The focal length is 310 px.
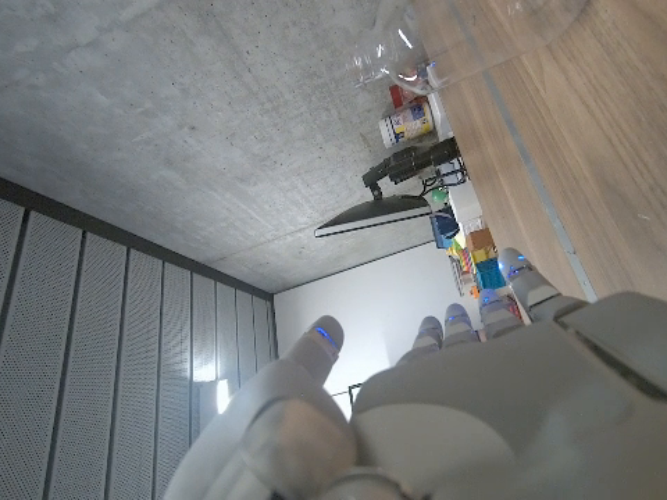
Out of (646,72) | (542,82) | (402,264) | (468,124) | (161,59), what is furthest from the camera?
(402,264)

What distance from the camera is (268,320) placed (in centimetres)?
264.9

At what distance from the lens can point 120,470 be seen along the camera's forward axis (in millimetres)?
1364

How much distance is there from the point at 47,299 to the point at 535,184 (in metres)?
1.708

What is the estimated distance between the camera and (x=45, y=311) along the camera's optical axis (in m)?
1.337

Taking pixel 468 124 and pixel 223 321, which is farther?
pixel 223 321

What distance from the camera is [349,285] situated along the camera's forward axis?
8.451 ft

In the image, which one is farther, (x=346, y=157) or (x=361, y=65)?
(x=346, y=157)

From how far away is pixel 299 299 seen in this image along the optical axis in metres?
2.723

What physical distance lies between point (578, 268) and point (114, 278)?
186.2cm

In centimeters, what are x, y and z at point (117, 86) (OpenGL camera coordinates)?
(-66.9, 47.0, -109.4)

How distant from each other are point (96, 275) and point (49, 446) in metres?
0.638

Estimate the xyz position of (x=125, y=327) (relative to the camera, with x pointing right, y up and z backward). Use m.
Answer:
(-0.968, -0.340, -1.586)

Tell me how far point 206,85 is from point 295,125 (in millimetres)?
328

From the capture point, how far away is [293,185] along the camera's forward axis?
5.305ft

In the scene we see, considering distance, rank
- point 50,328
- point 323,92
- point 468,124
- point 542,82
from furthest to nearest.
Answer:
point 50,328 > point 323,92 > point 468,124 > point 542,82

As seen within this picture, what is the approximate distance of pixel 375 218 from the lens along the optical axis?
0.945 meters

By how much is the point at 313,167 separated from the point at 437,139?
588 mm

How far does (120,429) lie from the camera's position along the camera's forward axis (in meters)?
1.416

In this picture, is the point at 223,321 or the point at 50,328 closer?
the point at 50,328

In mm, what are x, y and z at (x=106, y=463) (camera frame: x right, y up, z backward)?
(-899, -790, -1330)

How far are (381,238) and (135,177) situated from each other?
146.1 cm

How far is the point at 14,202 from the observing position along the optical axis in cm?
137.7
